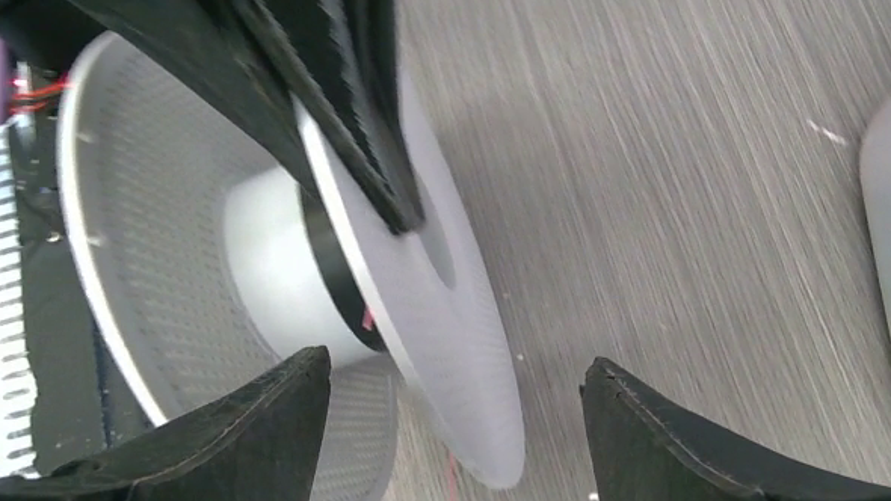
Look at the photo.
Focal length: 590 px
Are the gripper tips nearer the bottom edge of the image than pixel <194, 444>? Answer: No
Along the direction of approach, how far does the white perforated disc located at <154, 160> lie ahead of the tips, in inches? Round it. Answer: 2 in
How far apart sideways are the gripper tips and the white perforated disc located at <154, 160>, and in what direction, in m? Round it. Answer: Left 0.09 m
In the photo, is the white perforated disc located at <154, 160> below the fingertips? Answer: No
